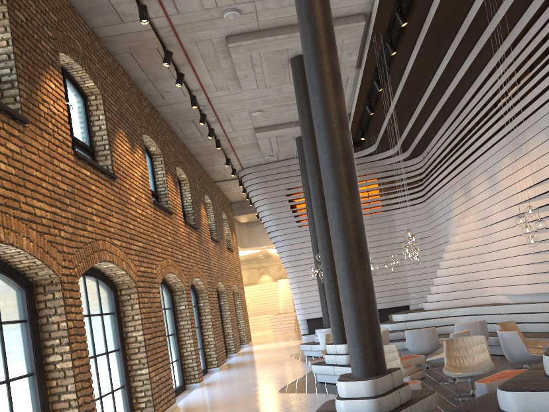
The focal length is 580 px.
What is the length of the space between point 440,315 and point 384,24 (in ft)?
20.5

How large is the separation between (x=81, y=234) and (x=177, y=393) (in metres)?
5.73

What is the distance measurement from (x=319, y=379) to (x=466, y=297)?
13.4ft

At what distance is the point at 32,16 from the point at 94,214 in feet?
8.00

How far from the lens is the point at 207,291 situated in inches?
619

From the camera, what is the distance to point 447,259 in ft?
44.4

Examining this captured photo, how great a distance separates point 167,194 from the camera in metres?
12.9

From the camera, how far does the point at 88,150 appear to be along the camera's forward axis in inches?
351

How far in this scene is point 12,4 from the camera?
660cm

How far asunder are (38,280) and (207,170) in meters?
13.0

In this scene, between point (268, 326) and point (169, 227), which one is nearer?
point (169, 227)

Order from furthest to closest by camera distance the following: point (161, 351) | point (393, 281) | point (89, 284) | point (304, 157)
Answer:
point (393, 281), point (304, 157), point (161, 351), point (89, 284)

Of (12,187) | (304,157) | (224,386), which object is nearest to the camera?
(12,187)

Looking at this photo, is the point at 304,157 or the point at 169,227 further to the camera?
the point at 304,157

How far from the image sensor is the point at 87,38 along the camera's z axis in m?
9.06

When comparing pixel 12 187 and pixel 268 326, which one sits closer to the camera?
pixel 12 187

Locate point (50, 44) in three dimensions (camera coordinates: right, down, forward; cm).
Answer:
(-272, -193, 746)

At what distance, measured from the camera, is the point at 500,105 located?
35.3 ft

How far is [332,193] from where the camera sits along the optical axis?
6235 mm

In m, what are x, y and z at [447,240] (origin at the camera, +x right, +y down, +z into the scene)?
(4.57, 0.91, 15.34)

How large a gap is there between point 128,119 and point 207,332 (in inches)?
275

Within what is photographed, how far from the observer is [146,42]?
32.9 feet

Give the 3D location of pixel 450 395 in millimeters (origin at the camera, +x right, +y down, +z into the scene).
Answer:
(2434, 2596, 7780)
